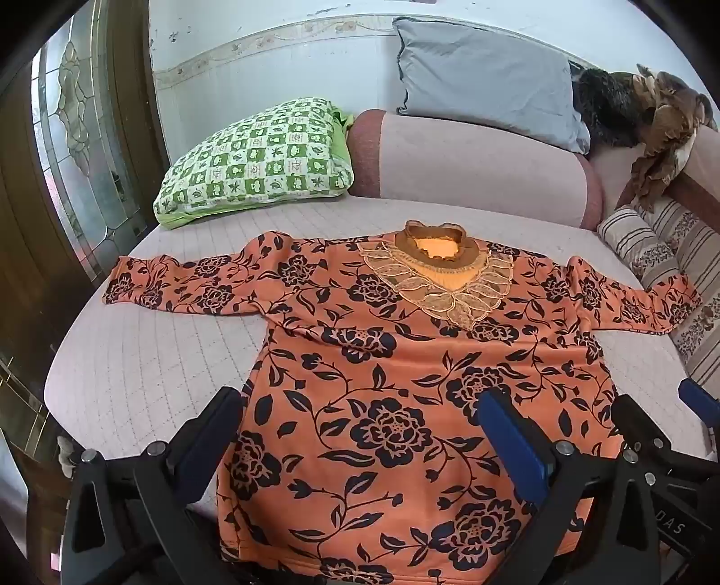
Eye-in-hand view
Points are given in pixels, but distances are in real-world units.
How much distance lies between the spot at pixel (327,527) and the spot at pixel (198,511), point to point? Use a full sentence.
Measured in 3D, the distance from the spot at pixel (327,527) to the spot at pixel (198,511) is 136 mm.

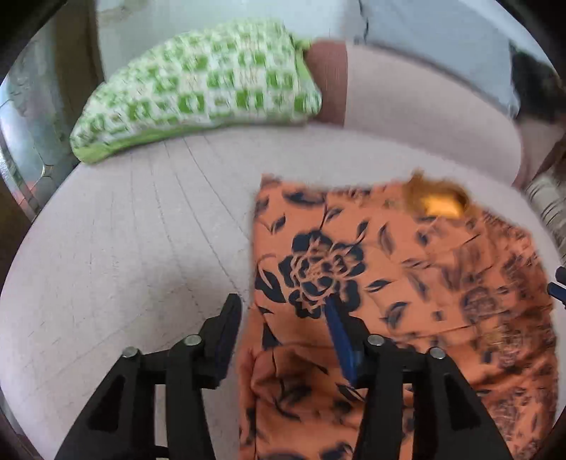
How much distance lies between the spot at pixel (261,280) and the spot at pixel (198,341), point to point? Use a full sentence.
Measured in 3D, the distance from the spot at pixel (261,280) to the spot at pixel (198,341) is 90 mm.

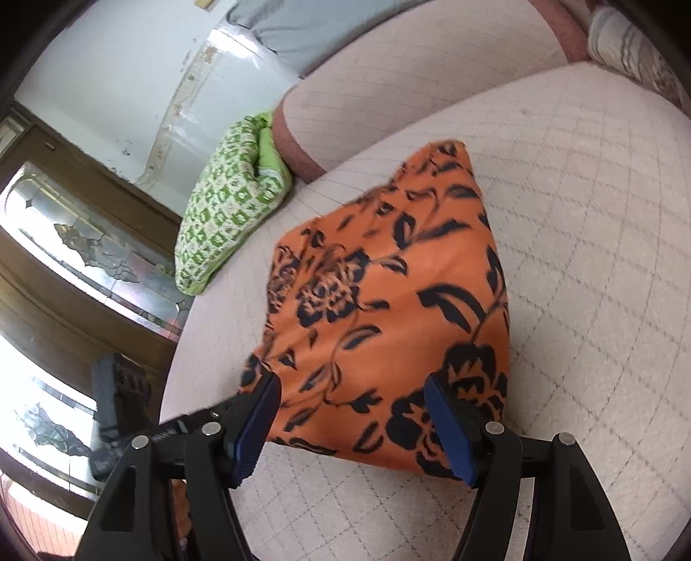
How much distance lies between the spot at pixel (438,410) and the spot at pixel (396,496), point to point? Use a full sentence.
Measured in 3D, the distance from the spot at pixel (438,410) to the spot at pixel (396,496) is 109 mm.

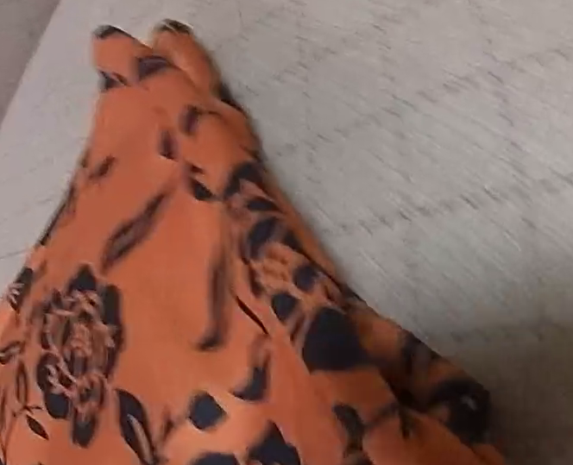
How much distance lies between the spot at pixel (355,186) and the spot at pixel (520,53), point to point? Use a full sentence.
Measured in 3D, the distance from the spot at pixel (355,186) to the spot at pixel (520,53) is 55 mm.

